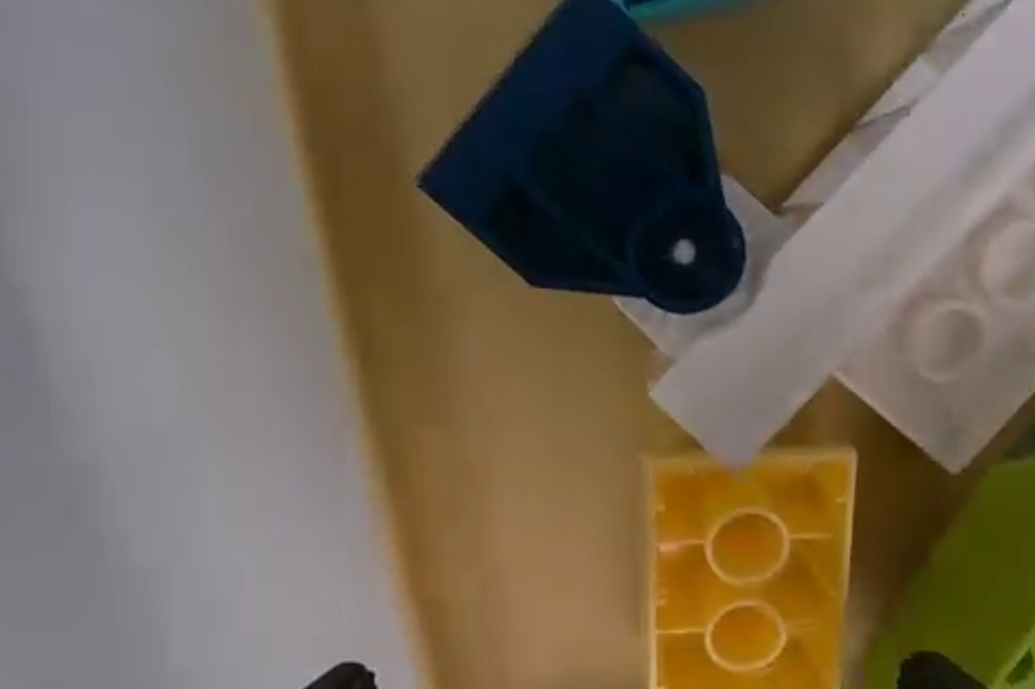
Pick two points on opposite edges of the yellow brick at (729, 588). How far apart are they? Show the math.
Physical span ~ 3.3 cm
Edges: (649, 589), (847, 587)
Span in the image = sqrt((847 - 649)**2 + (589 - 587)**2) = 198 px
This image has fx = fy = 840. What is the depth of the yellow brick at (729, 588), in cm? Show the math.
Depth = focal length * physical span / span in the image = 840 * 3.3 / 198 = 14.0 cm
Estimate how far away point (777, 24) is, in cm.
13.3
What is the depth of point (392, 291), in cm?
14.1
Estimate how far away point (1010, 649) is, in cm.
11.7
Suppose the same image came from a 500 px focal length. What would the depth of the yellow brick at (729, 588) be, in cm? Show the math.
Depth = focal length * physical span / span in the image = 500 * 3.3 / 198 = 8.3 cm
